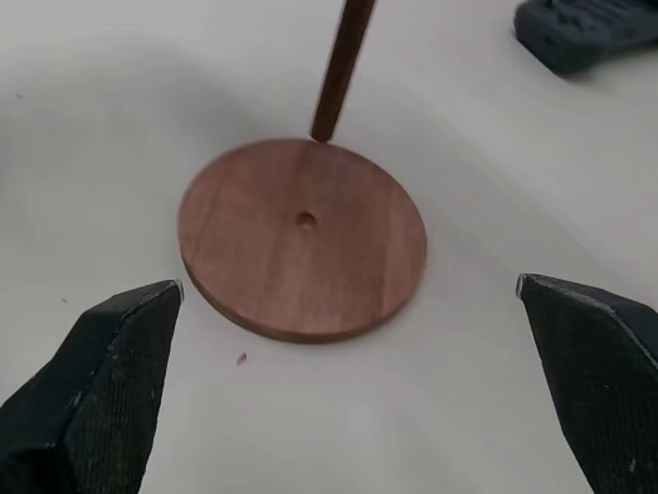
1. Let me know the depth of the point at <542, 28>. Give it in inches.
About 18 in
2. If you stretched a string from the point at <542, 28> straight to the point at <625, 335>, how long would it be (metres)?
About 0.46 m
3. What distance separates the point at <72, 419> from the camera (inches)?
About 2 in
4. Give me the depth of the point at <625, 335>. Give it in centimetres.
About 7 cm
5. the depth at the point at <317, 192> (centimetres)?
About 30 cm
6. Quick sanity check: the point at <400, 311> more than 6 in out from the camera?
Yep
